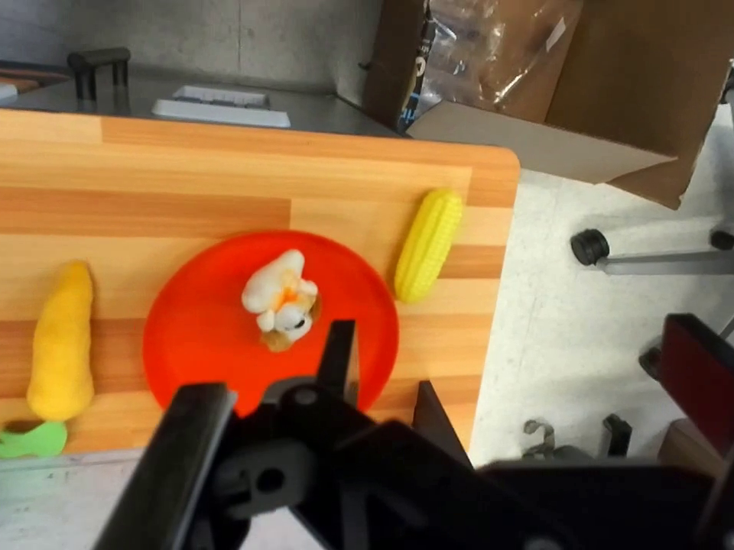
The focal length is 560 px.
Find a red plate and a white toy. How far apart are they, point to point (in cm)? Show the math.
Red plate: pixel (204, 348), depth: about 41.0 cm
White toy: pixel (279, 299), depth: about 37.7 cm
Gap across the image: about 7.3 cm
Depth gap = 41.0 - 37.7 = 3.3 cm
Total distance = sqrt(gap across the image^2 + depth gap^2) = sqrt(7.3^2 + 3.3^2) = 8.0 cm
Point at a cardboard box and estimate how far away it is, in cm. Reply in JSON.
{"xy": [605, 117], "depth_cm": 86.6}
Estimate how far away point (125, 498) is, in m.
0.087
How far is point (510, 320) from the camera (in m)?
1.152
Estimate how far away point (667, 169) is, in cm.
72.5
